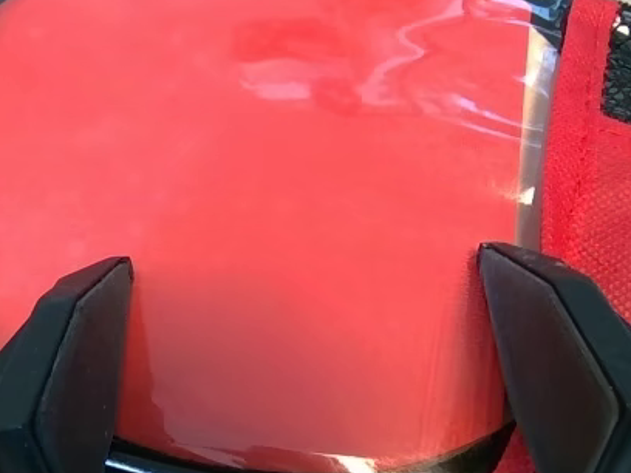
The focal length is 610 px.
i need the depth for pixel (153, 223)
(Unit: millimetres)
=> It's roughly 131 mm from the lens.
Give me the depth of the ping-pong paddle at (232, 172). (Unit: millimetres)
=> 140 mm from the camera.
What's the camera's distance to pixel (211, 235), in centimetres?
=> It's about 13.1 cm away.
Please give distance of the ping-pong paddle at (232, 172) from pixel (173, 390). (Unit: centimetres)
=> Roughly 5.2 cm in a straight line.
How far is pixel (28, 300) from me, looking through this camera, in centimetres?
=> I'd say 11.9 cm.
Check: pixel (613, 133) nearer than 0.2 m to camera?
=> Yep.
